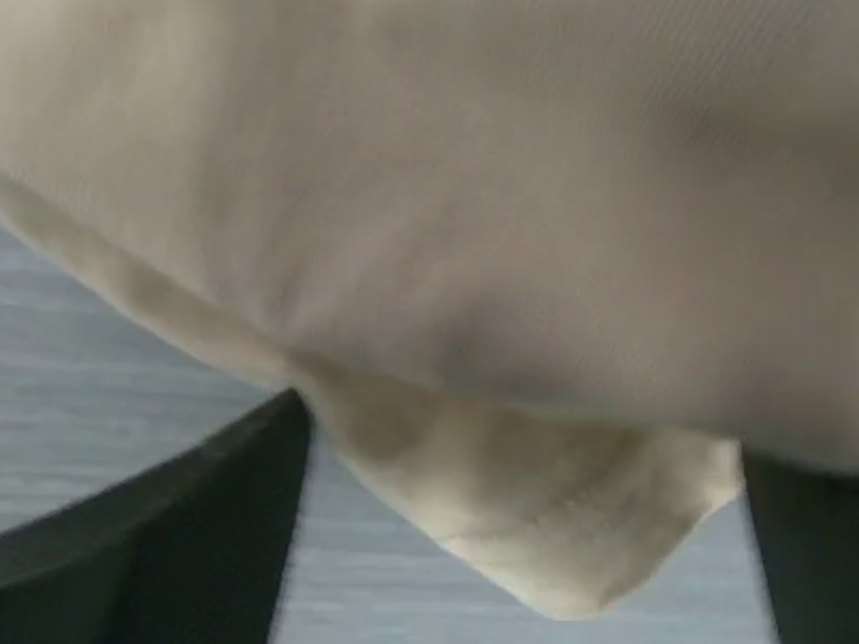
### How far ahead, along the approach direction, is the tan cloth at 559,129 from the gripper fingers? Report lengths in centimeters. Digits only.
1.1

